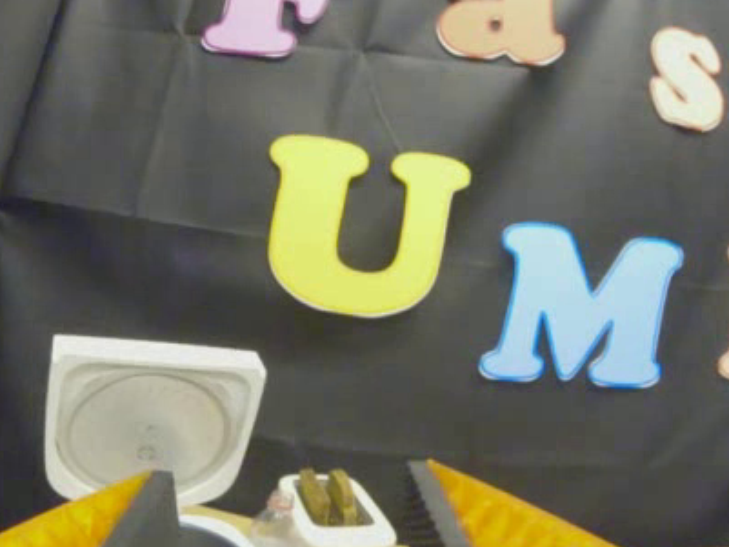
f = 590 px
Input: Is pixel (175, 431) nearer than 2000 mm to the camera or not?
A. Yes
B. No
Output: A
Input: In three-dimensional space, how far apart are pixel (266, 348) and pixel (175, 431)?
A. 793 mm
B. 370 mm
C. 172 mm
D. 80 mm
Output: B
Input: Give me the depth of pixel (617, 224).
A. 519 mm
B. 1061 mm
C. 254 mm
Output: B
Input: Find the depth of pixel (249, 495).
A. 670 mm
B. 1054 mm
Output: B
Input: How far does the camera sit from pixel (204, 295)?
A. 2830 mm
B. 646 mm
C. 1729 mm
D. 1057 mm
Output: D
